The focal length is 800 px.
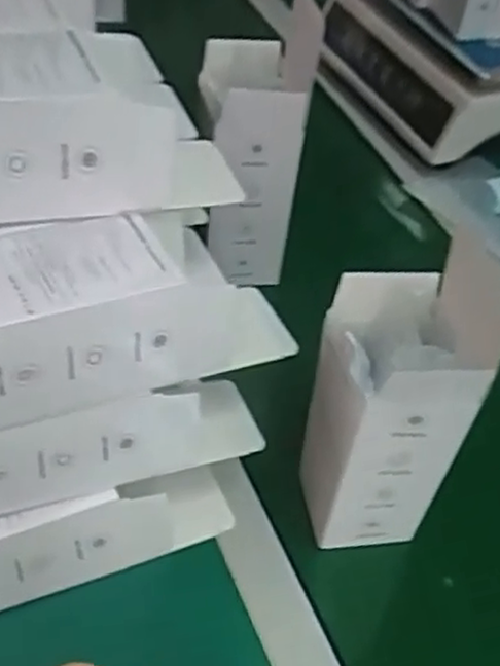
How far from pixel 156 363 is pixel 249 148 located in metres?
0.26

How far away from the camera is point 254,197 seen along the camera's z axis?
0.70m

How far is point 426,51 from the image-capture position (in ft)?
3.24

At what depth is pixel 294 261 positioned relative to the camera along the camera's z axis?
0.92 metres

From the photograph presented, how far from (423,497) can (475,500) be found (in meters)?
0.18

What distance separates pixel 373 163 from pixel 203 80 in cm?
24.8

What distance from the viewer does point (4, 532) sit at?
18.89 inches

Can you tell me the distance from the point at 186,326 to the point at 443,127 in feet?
1.69

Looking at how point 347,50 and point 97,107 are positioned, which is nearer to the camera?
point 97,107

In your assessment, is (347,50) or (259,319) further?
(347,50)

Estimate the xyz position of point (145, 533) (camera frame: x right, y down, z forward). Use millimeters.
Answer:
(-71, 136, 529)

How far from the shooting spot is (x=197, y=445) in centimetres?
52.2

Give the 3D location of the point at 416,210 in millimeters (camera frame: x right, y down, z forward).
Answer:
(180, -132, 892)

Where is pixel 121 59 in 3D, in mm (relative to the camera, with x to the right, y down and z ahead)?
(-86, -181, 551)

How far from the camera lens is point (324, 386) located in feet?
1.72

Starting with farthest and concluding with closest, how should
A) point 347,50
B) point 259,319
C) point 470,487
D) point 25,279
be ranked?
1. point 347,50
2. point 470,487
3. point 259,319
4. point 25,279

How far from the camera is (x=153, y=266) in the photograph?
0.46 m

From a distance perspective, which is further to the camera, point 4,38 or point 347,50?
point 347,50

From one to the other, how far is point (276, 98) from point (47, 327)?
0.989 feet

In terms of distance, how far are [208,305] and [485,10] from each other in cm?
57.0

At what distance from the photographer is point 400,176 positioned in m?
0.88

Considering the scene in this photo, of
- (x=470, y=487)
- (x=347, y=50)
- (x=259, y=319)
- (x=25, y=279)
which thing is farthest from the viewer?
(x=347, y=50)

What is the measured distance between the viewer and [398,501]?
1.770 ft
